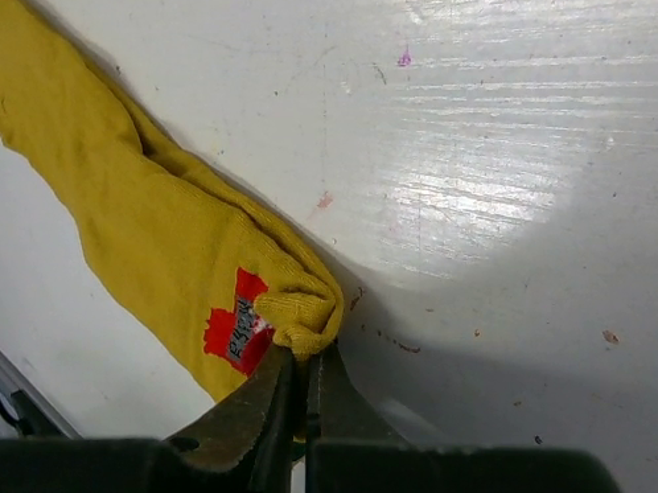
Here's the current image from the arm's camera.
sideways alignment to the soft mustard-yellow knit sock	3.9 centimeters to the left
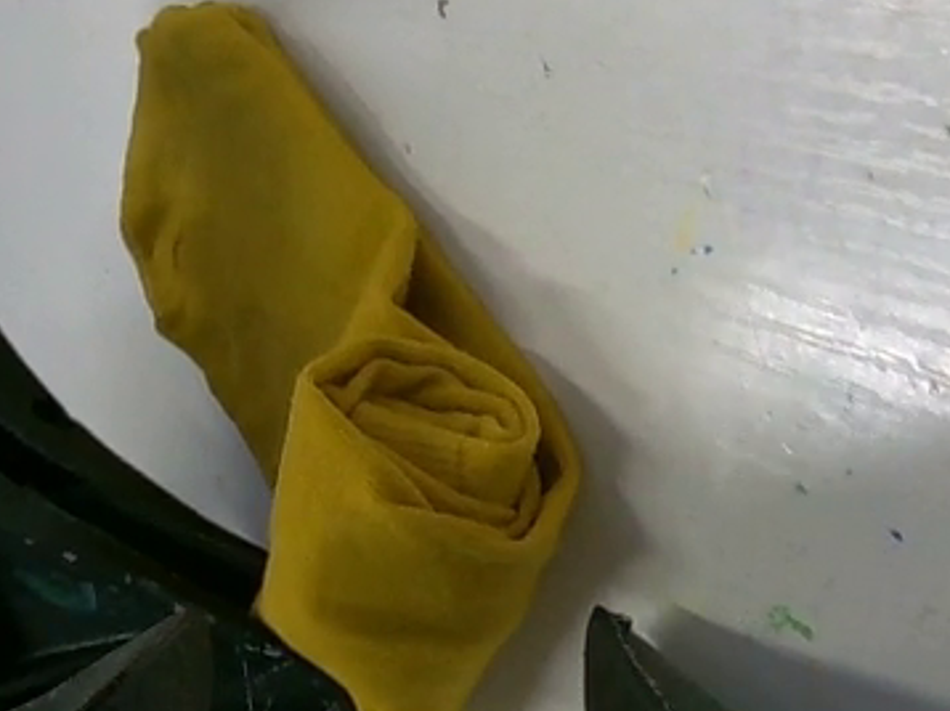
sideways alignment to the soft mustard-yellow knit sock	0.3 centimeters to the right
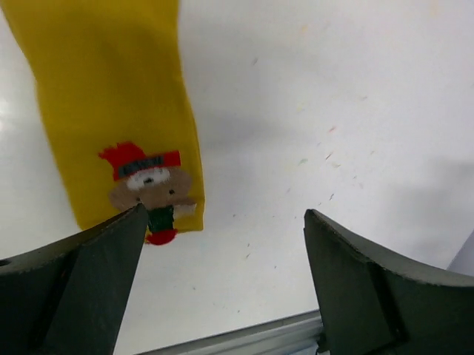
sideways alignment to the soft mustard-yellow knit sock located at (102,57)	6.5 centimeters to the left
